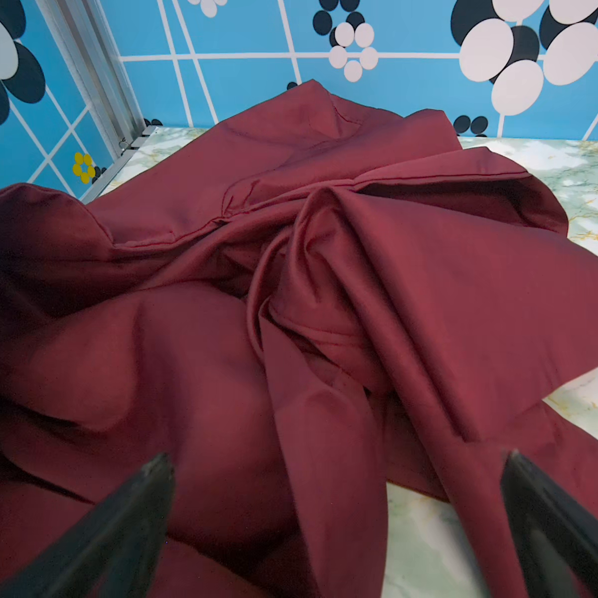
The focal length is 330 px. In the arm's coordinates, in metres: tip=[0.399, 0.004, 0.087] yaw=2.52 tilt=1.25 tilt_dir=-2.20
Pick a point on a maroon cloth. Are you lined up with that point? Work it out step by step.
Maroon cloth: at (316, 312)
Spot straight below the gripper: (327, 534)
Error right in the picture: about -0.005 m
Error up in the picture: about 0.065 m
Picture right, in the arm's axes = (cos(yaw), sin(yaw)) = (cos(2.52), sin(2.52)) = (-0.813, 0.582)
Picture up, in the arm's axes = (-sin(yaw), cos(yaw)) = (-0.582, -0.813)
Move = error right * picture right + error up * picture up = -0.005 * (-0.813, 0.582) + 0.065 * (-0.582, -0.813) = (-0.034, -0.056) m
Target = tip + move = (0.399, 0.004) + (-0.034, -0.056) = (0.365, -0.052) m
Length of the move = sqrt((-0.034)^2 + (-0.056)^2) = 0.066 m
Lined up (within 0.02 m)? 0.066 >= 0.02, so no
